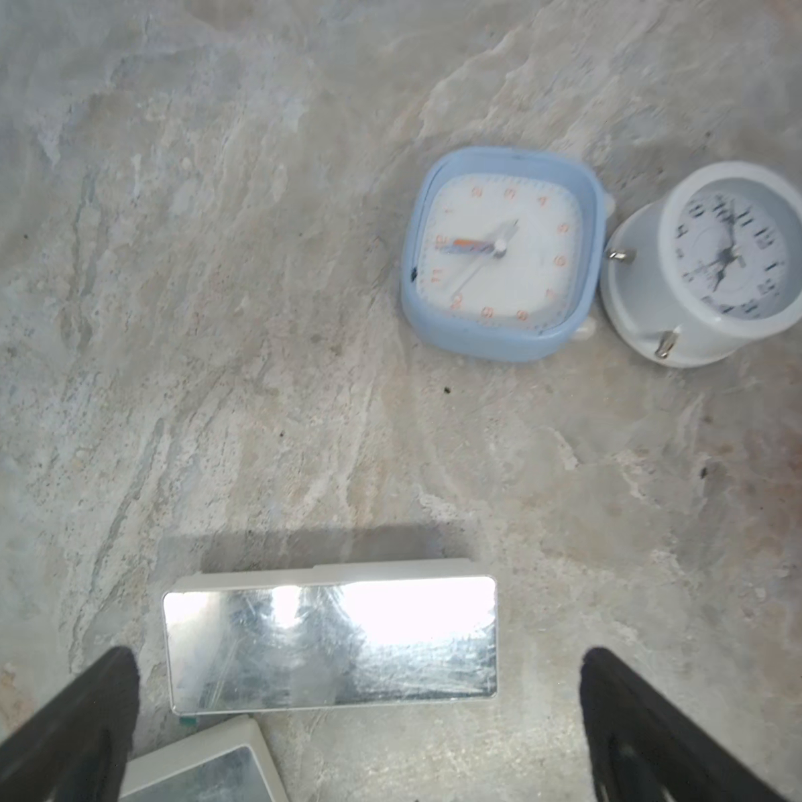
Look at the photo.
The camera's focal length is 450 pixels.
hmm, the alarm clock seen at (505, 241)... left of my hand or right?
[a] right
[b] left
a
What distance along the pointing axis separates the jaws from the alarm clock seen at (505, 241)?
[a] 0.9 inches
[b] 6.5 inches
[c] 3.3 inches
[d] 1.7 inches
b
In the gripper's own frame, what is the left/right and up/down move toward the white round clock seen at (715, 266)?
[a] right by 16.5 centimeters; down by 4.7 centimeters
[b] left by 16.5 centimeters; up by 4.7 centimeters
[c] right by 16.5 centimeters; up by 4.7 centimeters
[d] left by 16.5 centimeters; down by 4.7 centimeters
c
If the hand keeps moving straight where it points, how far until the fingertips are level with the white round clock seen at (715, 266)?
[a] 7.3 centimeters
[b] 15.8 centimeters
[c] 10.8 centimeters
b
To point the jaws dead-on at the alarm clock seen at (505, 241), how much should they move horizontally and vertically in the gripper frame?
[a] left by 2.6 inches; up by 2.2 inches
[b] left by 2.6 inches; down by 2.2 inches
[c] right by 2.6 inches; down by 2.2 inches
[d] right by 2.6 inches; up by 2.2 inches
d
